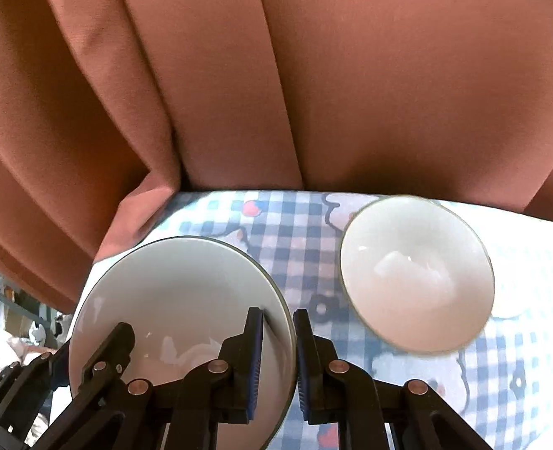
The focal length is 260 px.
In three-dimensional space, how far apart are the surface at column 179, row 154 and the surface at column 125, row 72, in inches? About 4.4 inches.
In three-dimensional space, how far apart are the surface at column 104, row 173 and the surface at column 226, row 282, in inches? About 11.7 inches.
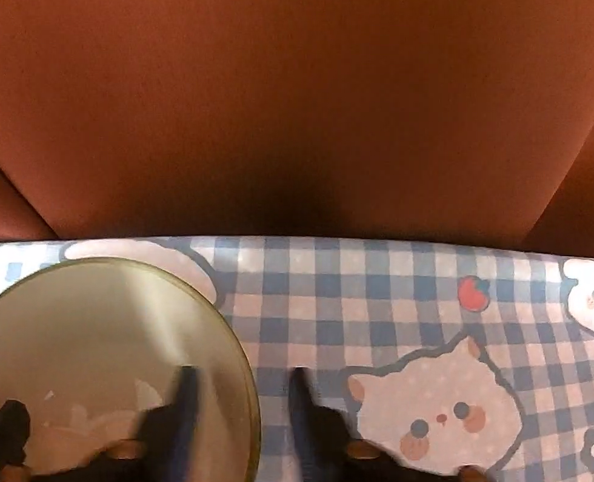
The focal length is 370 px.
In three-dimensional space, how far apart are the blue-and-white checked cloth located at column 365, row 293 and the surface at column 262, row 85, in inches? About 4.9 inches.
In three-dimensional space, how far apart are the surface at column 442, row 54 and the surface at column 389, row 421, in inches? About 6.6 inches.
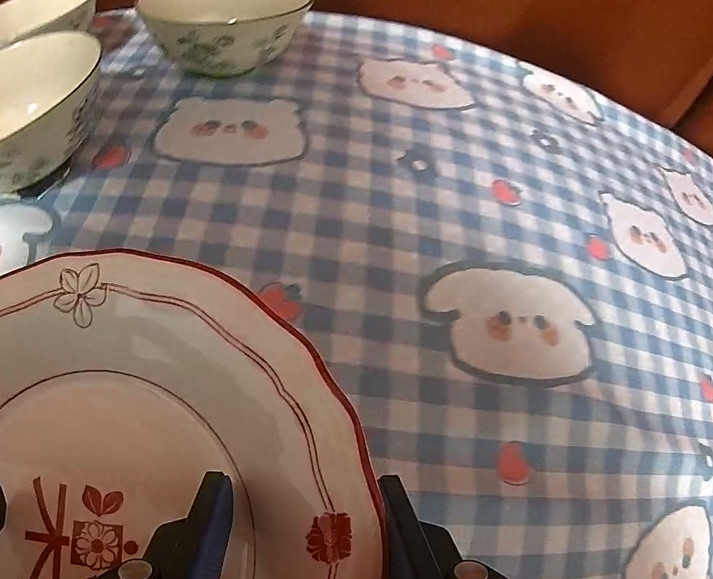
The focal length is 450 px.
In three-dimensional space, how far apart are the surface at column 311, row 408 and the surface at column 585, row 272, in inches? About 9.7 inches.
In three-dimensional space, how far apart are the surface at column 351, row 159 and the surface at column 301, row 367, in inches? About 7.9 inches.
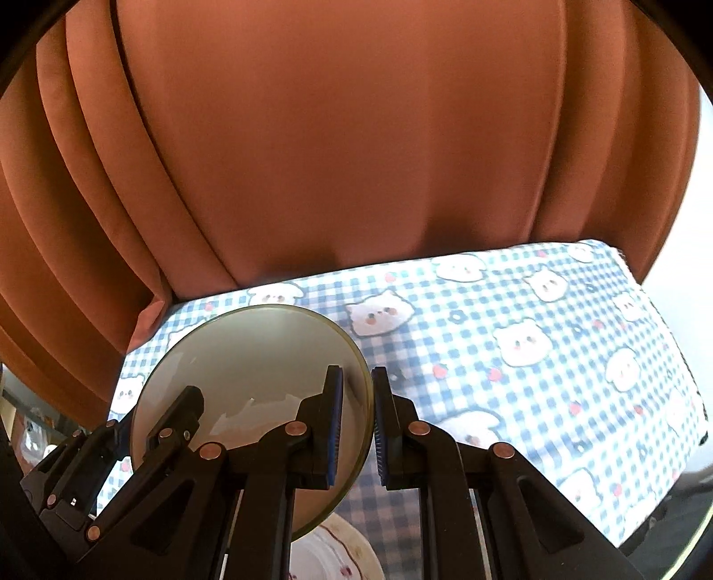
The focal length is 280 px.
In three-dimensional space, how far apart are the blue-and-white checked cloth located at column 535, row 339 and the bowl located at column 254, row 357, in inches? About 15.8 inches.
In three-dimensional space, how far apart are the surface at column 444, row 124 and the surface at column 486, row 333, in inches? About 12.2 inches.
